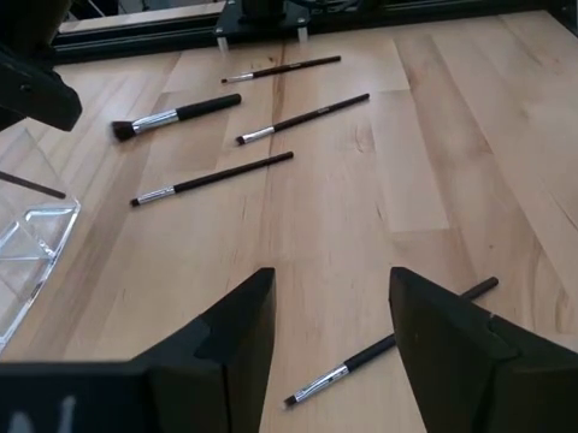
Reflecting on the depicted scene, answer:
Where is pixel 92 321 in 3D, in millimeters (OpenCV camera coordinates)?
(-126, 68, 251)

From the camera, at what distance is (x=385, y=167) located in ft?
1.033

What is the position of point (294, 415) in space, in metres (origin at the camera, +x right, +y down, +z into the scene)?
(0.003, 0.101, 0.195)

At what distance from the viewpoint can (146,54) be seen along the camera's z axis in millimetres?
545

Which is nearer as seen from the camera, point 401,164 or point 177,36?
point 401,164

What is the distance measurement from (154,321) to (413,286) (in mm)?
198

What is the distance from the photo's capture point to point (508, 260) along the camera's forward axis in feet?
0.786

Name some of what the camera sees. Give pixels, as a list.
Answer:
- loose brush (391,343)

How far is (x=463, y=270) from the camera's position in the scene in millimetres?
239

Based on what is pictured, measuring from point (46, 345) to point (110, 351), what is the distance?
45 mm

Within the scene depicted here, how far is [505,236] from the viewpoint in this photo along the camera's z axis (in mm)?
252

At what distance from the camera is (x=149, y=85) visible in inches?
18.77

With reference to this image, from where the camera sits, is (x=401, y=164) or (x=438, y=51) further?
(x=438, y=51)

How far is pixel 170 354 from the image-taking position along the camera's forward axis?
6.2 centimetres

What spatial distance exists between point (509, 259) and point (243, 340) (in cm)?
22.5

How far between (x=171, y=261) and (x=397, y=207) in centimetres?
16.7

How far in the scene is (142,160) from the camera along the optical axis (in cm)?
36.8
